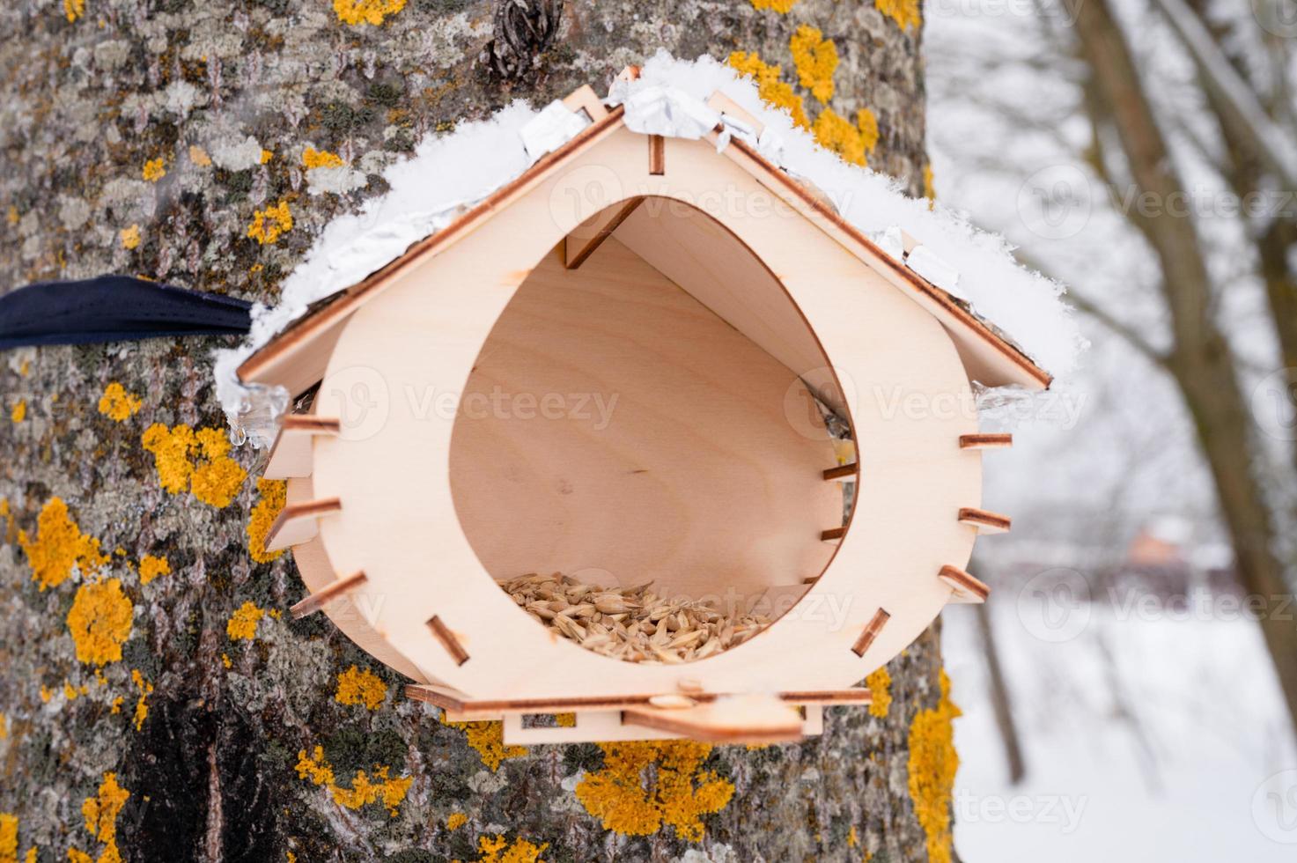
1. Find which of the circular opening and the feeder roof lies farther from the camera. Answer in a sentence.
Between the circular opening and the feeder roof, the more distant from the lens is the circular opening.
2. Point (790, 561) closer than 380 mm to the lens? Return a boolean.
False
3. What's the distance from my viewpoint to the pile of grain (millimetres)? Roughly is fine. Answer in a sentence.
The range from the camera to the pile of grain is 463 mm.
